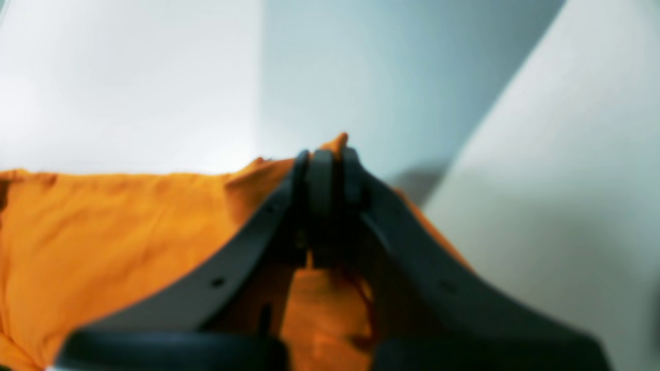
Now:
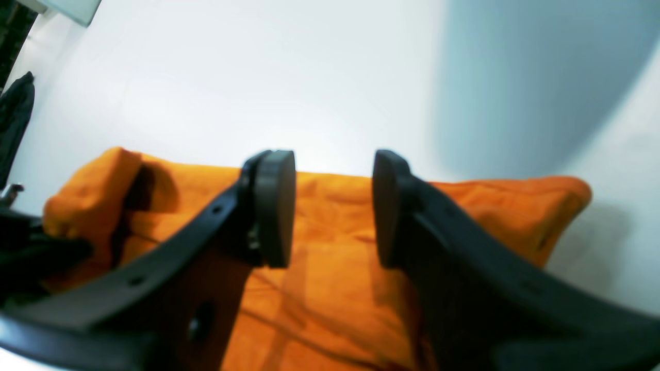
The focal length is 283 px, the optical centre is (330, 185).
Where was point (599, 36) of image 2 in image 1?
hidden
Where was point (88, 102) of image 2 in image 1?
out of view
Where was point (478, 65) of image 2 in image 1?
hidden
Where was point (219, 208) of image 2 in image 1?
on the gripper
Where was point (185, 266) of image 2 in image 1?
on the gripper
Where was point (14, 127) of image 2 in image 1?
out of view
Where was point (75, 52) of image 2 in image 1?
out of view
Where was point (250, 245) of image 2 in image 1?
on the gripper
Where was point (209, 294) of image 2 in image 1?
on the gripper
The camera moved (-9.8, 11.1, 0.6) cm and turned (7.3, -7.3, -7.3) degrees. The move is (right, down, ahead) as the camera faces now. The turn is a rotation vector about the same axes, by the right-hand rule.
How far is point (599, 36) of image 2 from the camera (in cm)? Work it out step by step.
In image 1: hidden, so can't triangulate
Depth ~ 14.8 cm
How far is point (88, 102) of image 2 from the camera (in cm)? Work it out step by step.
In image 1: out of view, so can't triangulate
Depth ~ 45.8 cm
